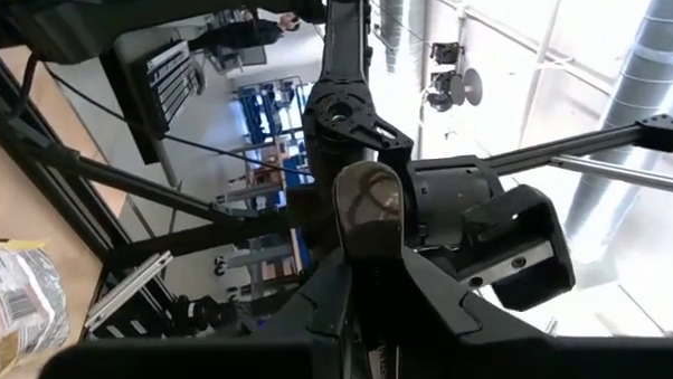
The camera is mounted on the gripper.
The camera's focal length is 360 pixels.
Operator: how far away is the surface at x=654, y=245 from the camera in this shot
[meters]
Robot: 2.179 m
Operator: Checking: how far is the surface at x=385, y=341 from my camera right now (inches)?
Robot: 3.7 in
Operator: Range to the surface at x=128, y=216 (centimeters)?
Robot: 66.2 cm
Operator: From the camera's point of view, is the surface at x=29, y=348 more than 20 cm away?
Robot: Yes
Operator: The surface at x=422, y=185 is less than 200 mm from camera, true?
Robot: No
